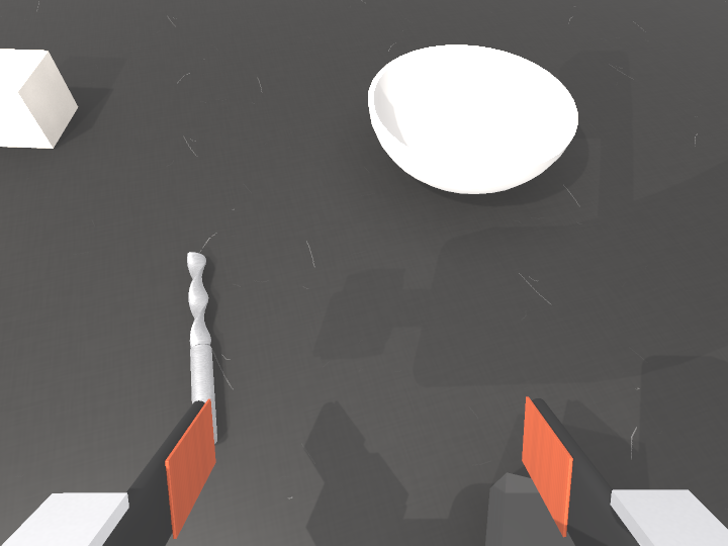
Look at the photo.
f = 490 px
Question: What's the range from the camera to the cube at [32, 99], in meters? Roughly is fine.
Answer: 0.27 m, roughly.

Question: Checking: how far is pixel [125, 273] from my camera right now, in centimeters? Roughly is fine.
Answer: Estimated at 24 cm.

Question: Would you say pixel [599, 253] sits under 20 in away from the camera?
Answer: yes

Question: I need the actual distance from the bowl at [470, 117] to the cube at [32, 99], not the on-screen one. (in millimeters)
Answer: About 254 mm.

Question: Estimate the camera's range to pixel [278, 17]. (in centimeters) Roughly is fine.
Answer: It's about 39 cm away.

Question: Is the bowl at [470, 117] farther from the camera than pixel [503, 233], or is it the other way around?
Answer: I'd go with the bowl at [470, 117].

